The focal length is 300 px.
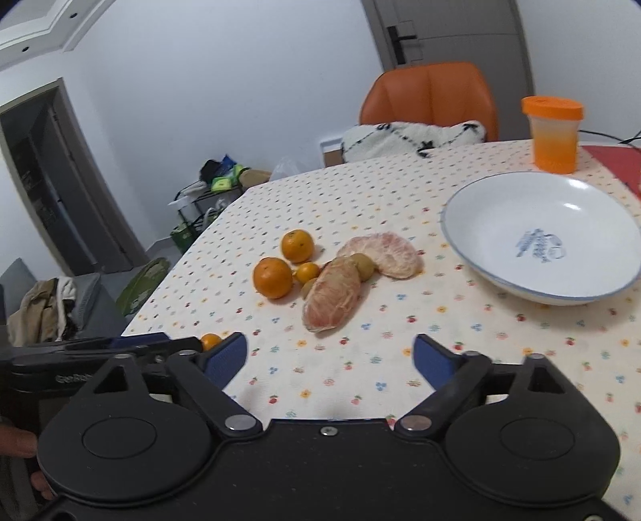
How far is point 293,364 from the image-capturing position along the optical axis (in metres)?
0.229

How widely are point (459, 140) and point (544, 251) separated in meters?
0.637

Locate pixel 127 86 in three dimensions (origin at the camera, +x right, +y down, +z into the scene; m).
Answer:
(-1.561, -1.384, 1.607)

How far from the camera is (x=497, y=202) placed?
0.941 ft

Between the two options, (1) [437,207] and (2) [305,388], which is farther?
(1) [437,207]

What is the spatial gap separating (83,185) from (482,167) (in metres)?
2.984

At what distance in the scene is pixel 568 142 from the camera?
298 mm

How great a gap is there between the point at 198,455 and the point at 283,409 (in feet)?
0.553

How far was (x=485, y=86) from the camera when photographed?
67.8cm

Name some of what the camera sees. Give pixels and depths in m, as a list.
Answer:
- orange-lidded tub [555, 134]: 0.302 m
- white bowl [501, 209]: 0.284 m

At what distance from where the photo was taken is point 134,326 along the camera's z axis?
344mm

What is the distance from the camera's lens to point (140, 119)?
1789 millimetres

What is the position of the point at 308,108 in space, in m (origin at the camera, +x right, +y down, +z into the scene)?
(-0.122, -0.938, 1.617)

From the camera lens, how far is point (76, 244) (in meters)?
2.486

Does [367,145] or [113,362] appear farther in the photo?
[367,145]

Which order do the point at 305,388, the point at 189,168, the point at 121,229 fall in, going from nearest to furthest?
the point at 305,388 < the point at 189,168 < the point at 121,229

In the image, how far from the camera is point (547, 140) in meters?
0.318

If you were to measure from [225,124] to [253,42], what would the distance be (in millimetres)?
591
